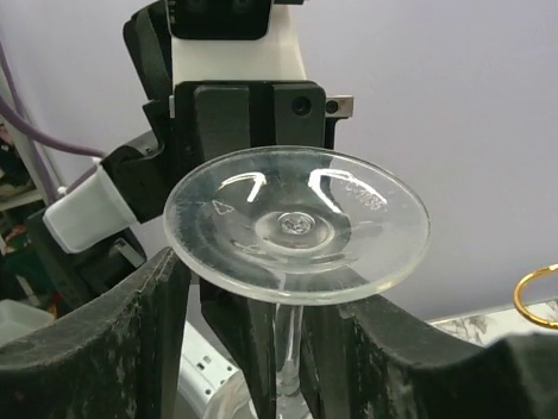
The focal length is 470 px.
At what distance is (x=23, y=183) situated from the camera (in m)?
2.31

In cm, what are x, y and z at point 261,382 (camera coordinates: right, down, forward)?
(-0.6, 5.4, 14.7)

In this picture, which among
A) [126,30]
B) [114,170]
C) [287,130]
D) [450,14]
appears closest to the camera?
[287,130]

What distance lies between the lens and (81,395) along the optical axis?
2.60 inches

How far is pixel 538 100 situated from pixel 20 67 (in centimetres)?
70.9

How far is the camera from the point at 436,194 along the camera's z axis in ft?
2.27

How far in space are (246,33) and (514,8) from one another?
0.53 metres

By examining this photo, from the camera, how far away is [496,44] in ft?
1.97

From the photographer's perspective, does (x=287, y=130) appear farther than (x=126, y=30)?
No

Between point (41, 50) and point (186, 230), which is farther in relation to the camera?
point (41, 50)

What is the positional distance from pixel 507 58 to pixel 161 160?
51.4cm

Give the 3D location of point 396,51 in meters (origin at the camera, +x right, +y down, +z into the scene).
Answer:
(0.154, -0.206, 0.607)

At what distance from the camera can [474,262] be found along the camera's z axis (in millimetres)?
740

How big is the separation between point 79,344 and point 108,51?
622 mm

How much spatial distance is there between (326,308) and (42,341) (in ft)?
0.20

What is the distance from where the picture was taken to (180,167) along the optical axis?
19.8cm

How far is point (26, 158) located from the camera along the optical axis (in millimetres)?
663

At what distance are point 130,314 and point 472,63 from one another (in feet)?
2.07

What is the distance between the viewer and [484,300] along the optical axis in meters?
0.77

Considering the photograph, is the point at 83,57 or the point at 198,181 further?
the point at 83,57

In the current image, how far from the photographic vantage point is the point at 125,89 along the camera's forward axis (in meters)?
0.64

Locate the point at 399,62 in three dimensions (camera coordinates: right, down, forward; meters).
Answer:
(0.158, -0.194, 0.613)

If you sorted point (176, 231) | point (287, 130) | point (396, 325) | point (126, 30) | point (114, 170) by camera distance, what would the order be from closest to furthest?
point (396, 325)
point (176, 231)
point (287, 130)
point (126, 30)
point (114, 170)
